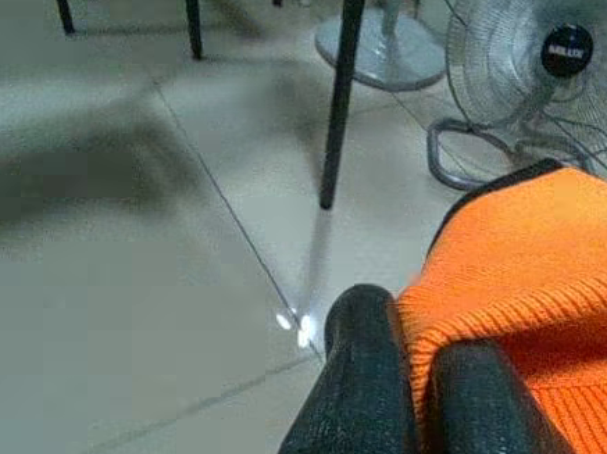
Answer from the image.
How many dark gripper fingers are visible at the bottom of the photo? There are two dark gripper fingers.
Check whether the distance from the camera to the spot at pixel x=466, y=21 is below 2500 millimeters. Reply YES or NO. YES.
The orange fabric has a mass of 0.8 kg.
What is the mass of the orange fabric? 0.8 kg
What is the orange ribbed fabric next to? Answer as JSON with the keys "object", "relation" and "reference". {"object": "orange ribbed fabric", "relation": "next to", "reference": "dark gripper fingers"}
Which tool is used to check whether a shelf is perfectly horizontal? A spirit level
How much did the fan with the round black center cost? Can't tell from the photo.
